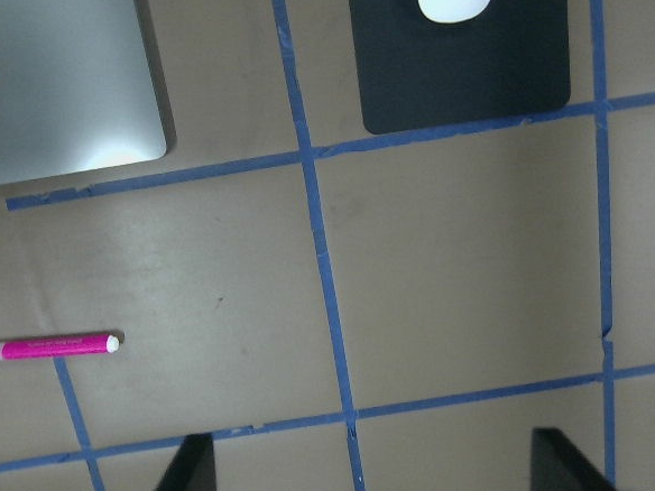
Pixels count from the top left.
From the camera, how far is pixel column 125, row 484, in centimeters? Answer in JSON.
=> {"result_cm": 50}
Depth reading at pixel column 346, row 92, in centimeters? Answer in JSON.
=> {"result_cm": 41}
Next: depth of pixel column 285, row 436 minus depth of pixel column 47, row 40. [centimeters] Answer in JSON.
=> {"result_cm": 9}
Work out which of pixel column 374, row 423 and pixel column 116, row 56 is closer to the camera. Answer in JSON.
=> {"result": "pixel column 116, row 56"}
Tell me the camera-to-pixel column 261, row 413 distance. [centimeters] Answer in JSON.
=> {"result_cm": 48}
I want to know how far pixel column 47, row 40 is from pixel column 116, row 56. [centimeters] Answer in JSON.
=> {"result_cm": 5}
